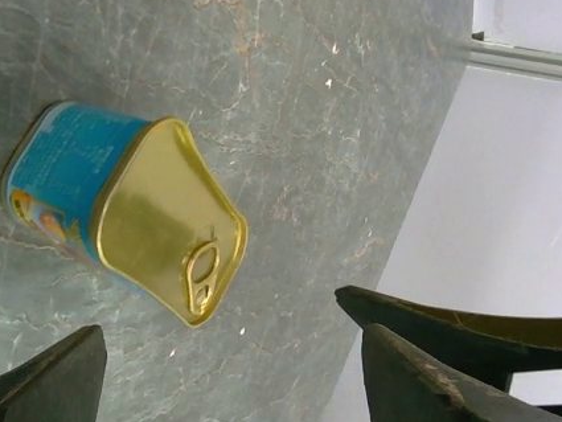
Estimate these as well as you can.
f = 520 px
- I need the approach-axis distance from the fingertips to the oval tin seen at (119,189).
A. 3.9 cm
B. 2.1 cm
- A
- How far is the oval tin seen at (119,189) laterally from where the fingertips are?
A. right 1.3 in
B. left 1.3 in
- B
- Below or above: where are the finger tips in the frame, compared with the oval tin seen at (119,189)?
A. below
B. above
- A
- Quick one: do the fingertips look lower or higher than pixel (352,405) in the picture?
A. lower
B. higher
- B
